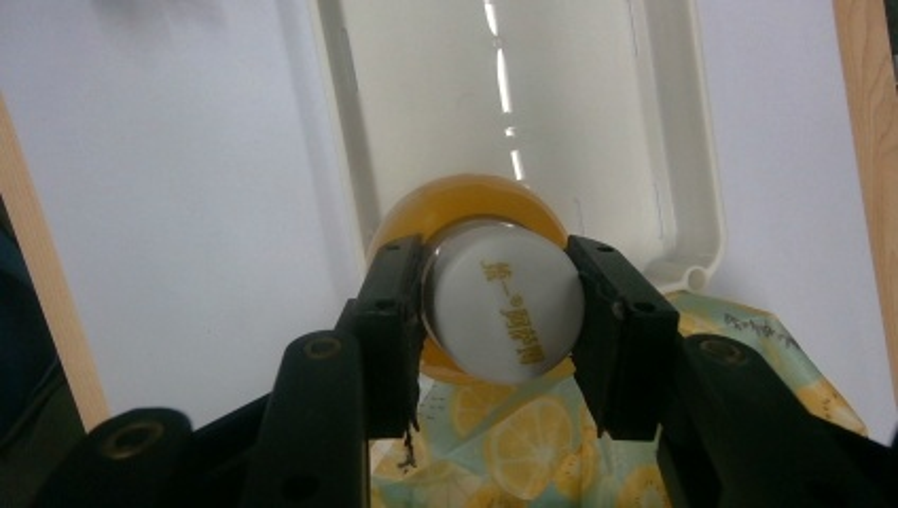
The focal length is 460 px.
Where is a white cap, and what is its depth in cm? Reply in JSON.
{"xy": [503, 291], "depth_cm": 8.9}
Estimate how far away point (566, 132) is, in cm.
27.6
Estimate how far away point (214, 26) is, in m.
0.240
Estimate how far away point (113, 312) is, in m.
0.239
